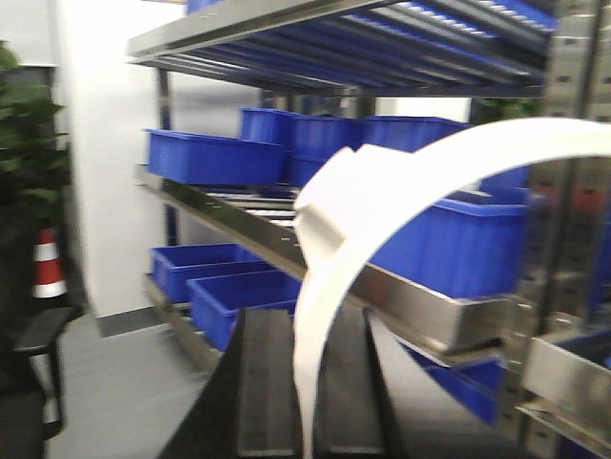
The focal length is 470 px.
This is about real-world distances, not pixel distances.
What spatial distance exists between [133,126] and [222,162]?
2.888 feet

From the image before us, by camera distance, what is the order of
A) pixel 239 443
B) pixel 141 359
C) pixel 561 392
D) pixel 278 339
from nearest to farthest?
pixel 239 443 < pixel 278 339 < pixel 561 392 < pixel 141 359

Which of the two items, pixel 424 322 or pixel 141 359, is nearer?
pixel 424 322

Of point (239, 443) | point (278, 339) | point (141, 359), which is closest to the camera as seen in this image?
point (239, 443)

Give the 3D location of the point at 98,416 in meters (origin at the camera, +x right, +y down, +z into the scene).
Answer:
(-0.819, 0.806, 1.899)

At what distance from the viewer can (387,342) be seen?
0.095 meters

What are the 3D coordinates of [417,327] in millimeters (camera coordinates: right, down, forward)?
(197, 196, 820)

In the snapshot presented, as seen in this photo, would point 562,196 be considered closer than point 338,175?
No

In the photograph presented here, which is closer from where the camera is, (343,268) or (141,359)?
(343,268)

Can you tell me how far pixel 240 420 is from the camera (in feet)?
0.246

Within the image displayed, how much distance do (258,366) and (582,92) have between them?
0.772 meters

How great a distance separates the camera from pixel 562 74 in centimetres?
72.1

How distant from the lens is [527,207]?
0.764 m

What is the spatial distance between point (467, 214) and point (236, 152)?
1.101 meters

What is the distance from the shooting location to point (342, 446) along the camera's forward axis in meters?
0.073

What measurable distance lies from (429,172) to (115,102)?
2458mm

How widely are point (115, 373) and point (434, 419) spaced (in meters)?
2.392

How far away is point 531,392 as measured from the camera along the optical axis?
0.747 m

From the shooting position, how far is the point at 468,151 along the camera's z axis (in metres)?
0.091

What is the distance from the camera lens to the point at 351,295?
3.120 ft

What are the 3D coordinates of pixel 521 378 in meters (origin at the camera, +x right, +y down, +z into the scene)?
(0.346, 0.260, 0.756)

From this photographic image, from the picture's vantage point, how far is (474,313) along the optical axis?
772 millimetres
